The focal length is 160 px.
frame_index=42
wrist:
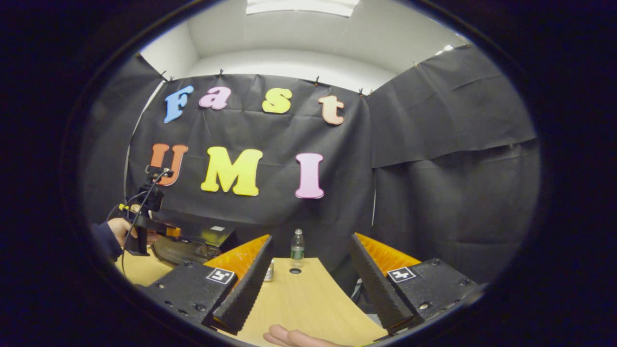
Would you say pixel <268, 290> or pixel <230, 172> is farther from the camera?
pixel <230, 172>
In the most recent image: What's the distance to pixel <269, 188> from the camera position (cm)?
87.1 cm
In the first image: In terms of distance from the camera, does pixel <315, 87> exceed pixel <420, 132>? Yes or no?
yes
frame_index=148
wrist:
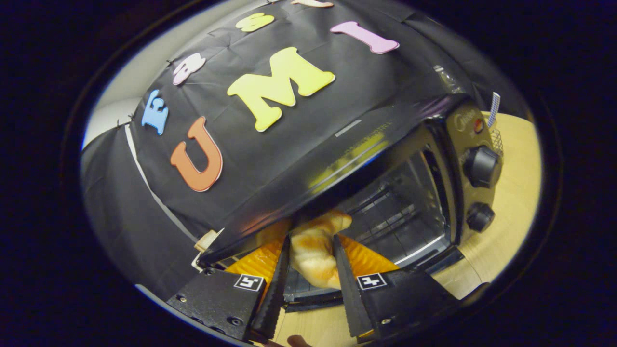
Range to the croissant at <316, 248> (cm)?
12.1 cm
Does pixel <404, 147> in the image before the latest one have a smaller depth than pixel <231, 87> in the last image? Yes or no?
no
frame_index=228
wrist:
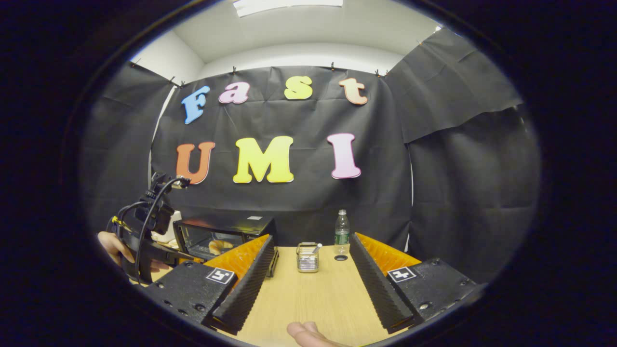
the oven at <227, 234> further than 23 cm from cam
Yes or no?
yes
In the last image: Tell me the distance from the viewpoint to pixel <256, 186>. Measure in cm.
82.9 cm
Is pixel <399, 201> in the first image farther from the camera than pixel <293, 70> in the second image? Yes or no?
yes
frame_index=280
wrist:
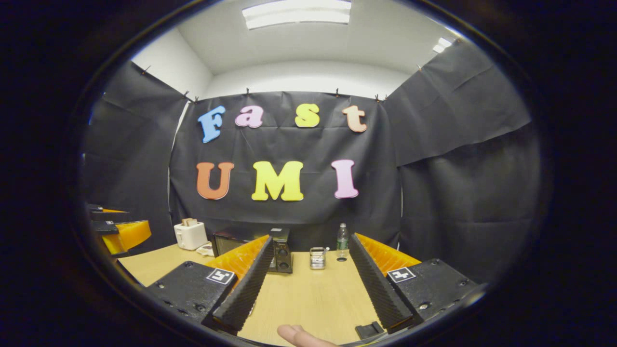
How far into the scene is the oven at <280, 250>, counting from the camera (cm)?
56.0 cm
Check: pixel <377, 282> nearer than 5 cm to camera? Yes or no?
no
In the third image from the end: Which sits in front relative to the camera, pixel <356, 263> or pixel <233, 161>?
pixel <356, 263>
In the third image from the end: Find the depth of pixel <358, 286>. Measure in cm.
6.1 cm
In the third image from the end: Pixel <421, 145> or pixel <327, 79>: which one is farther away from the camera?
pixel <327, 79>
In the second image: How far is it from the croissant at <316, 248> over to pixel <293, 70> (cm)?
60.4 cm
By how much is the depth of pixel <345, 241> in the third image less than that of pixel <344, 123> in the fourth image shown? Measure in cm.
54.4 cm
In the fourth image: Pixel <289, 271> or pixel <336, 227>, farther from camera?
pixel <336, 227>
